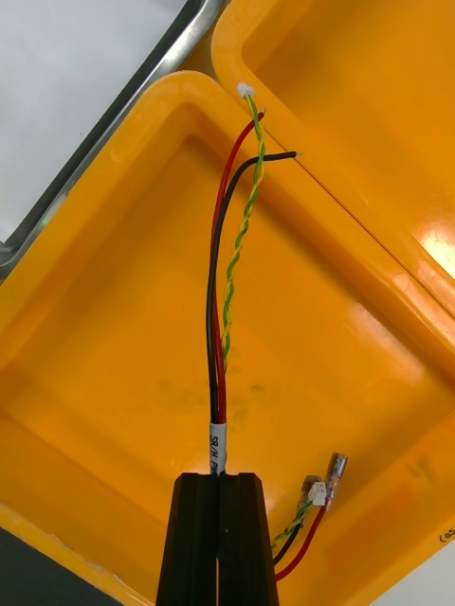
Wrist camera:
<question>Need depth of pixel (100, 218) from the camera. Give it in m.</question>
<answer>Around 0.219 m</answer>
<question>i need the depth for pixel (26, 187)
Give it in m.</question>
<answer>Around 0.260 m</answer>
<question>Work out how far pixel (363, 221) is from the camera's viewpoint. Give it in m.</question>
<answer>Around 0.205 m</answer>
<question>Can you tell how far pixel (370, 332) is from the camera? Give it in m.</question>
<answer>Around 0.289 m</answer>
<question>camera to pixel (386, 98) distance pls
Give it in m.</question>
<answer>Around 0.247 m</answer>
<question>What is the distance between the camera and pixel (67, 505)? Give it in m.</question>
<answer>Around 0.285 m</answer>
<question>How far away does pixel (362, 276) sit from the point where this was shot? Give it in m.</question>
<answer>Around 0.233 m</answer>
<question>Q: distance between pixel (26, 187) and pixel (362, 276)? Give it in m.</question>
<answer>Around 0.235 m</answer>
